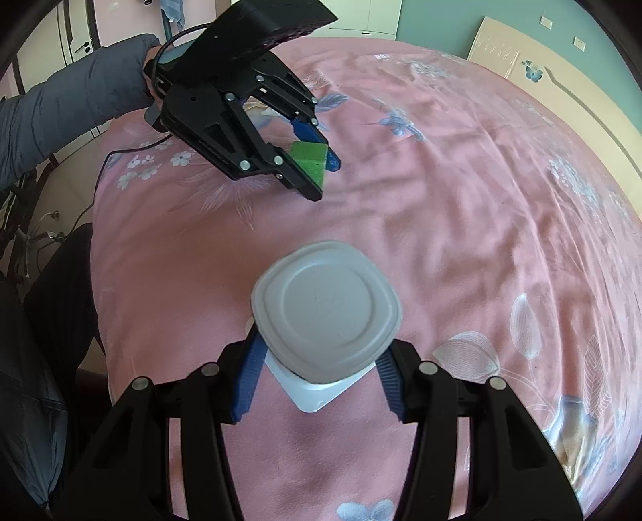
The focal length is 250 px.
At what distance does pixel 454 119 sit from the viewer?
1.081 ft

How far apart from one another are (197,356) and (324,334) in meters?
0.10

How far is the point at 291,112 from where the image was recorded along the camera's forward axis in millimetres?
186

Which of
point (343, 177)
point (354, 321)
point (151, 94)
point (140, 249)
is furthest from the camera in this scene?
point (343, 177)

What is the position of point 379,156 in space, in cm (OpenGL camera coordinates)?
(6.7, 11.6, -24.5)

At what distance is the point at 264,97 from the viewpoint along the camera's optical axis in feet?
0.56

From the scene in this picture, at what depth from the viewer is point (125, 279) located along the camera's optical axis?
15.3 cm

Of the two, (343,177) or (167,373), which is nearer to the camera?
(167,373)

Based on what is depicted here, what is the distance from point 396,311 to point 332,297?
0.071 ft

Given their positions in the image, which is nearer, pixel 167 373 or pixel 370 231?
pixel 167 373

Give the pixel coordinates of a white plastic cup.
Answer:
[327, 308]

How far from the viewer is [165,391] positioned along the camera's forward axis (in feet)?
0.22

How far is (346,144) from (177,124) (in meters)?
0.19

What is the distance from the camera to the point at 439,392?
6.2 centimetres

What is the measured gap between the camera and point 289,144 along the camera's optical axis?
0.796 feet

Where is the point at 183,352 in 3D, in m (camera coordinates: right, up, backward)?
(-0.085, -0.056, -0.130)

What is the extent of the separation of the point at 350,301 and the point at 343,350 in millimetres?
16

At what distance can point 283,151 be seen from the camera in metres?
0.17
